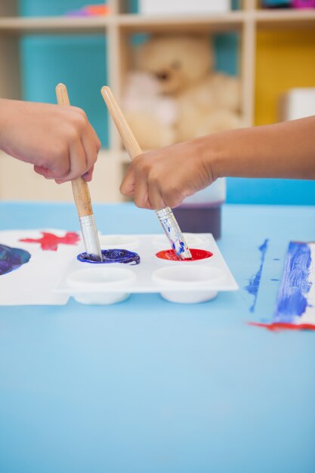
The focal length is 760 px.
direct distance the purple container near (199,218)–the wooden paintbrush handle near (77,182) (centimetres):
20
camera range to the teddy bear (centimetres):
213
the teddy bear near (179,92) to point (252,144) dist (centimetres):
135
